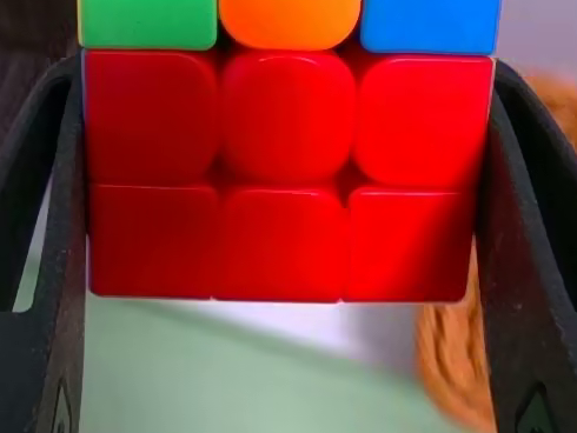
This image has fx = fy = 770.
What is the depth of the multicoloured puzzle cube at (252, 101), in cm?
11.4
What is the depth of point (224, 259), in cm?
12.0
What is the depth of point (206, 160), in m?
0.12
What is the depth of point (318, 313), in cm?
44.2
